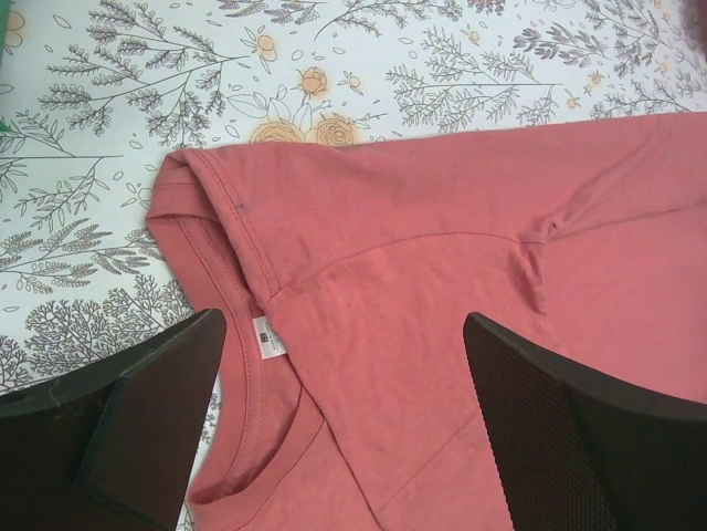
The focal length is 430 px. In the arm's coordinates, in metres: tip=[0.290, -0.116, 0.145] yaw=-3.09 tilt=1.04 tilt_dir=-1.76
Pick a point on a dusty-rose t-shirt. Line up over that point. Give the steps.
Dusty-rose t-shirt: pixel (560, 231)
Spot straight below the gripper: (269, 320)
Gap right in the picture: about 0.235 m
Gap up in the picture: about 0.071 m
Picture right, in the arm's axes = (cos(yaw), sin(yaw)) = (cos(-3.09), sin(-3.09)) = (-0.999, -0.052)
Picture up, in the arm's axes = (-sin(yaw), cos(yaw)) = (0.052, -0.999)
Move = gap right * picture right + gap up * picture up = 0.235 * (-0.999, -0.052) + 0.071 * (0.052, -0.999) = (-0.231, -0.083) m
New position = tip + move = (0.290, -0.116) + (-0.231, -0.083) = (0.059, -0.199) m
Distance to move = sqrt((-0.231)^2 + (-0.083)^2) = 0.245 m
Lined up before moving (within 0.02 m)? 0.245 >= 0.02, so no
